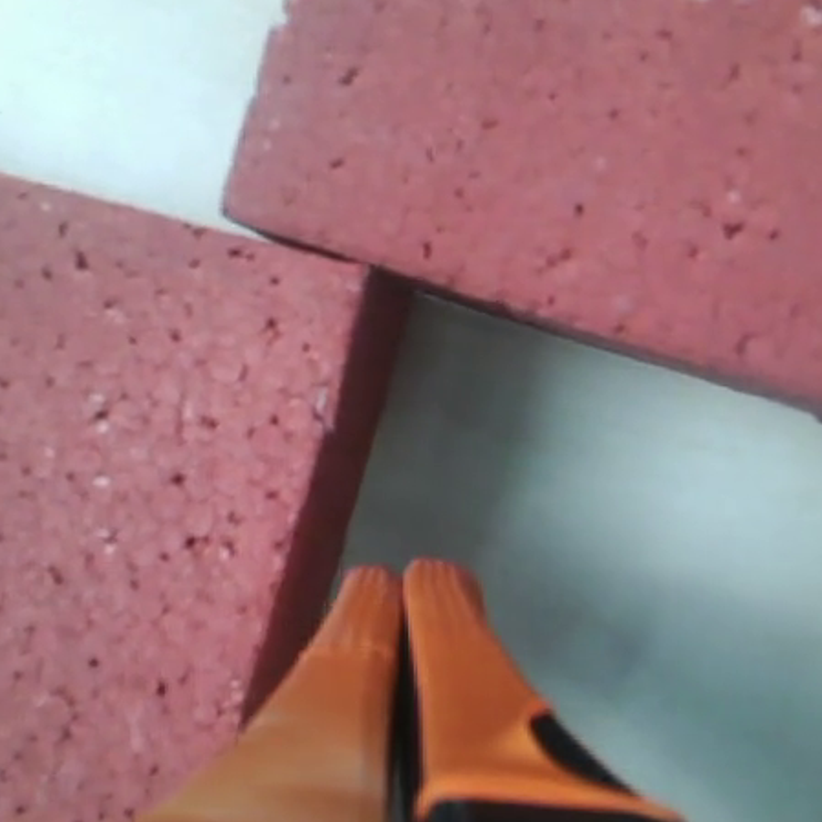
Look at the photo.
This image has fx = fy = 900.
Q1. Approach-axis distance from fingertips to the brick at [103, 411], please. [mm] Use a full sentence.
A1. For the fingertips to be even with the brick at [103, 411], the arm must advance 8 millimeters.

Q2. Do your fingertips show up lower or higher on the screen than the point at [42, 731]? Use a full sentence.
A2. In the picture, the fingertips appear higher than the point at [42, 731].

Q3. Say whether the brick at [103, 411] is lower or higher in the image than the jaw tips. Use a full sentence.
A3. The brick at [103, 411] is higher in the image.

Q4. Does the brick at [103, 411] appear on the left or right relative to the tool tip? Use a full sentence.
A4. For alignment with the brick at [103, 411], the direction of travel is left.

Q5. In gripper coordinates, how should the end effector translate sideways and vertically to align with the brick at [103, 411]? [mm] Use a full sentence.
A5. In the tool frame, pointing the fingers straight at the brick at [103, 411] calls for a shift of 39 millimeters to the left and 29 millimeters up.

